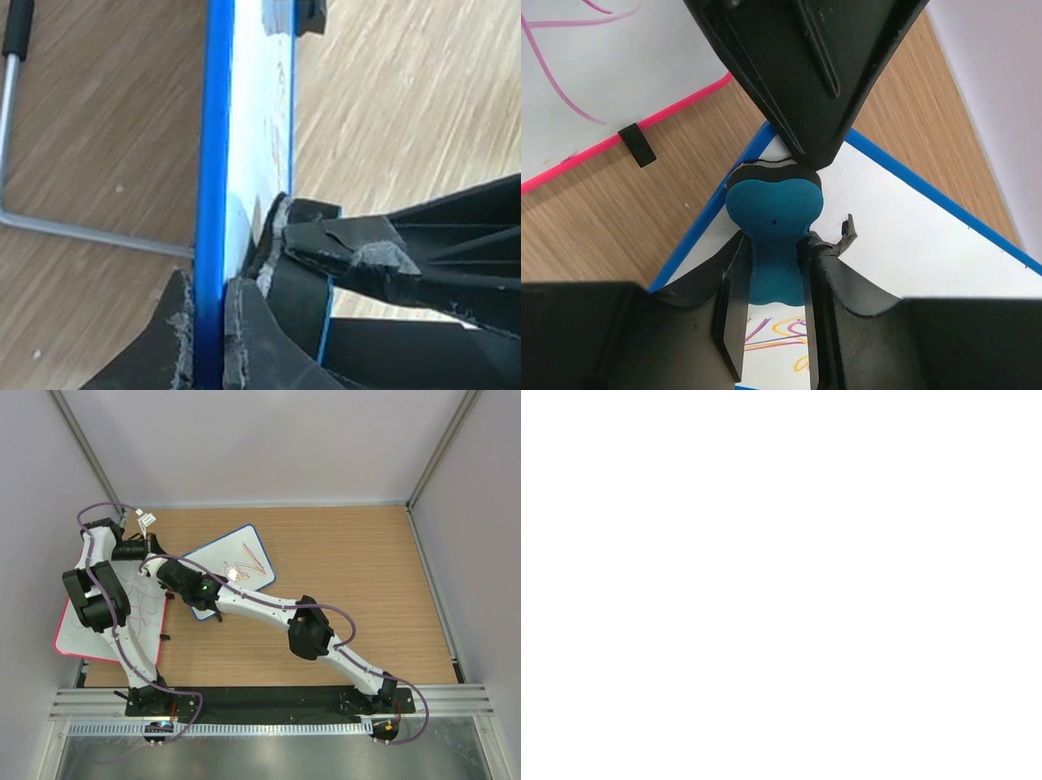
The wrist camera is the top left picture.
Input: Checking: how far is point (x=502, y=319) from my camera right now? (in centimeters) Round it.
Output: It's 15 cm away.
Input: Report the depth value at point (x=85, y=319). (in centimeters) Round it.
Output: 28 cm, roughly.
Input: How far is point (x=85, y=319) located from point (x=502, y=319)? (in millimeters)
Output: 189 mm
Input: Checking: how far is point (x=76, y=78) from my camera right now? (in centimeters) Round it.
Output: Roughly 30 cm.
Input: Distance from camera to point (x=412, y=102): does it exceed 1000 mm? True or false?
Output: False.
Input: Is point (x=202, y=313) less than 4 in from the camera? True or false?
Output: False.
